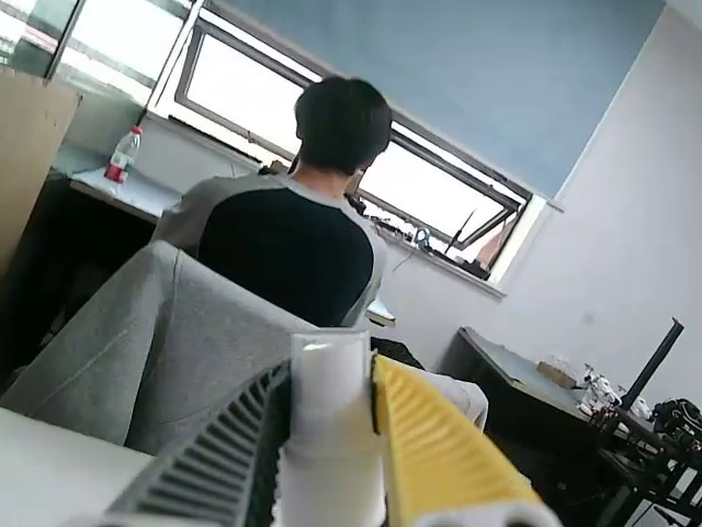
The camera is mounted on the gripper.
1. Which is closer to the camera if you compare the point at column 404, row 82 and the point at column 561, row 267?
The point at column 404, row 82
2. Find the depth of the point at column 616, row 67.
About 2.25 meters
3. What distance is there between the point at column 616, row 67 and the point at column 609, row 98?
About 0.14 meters
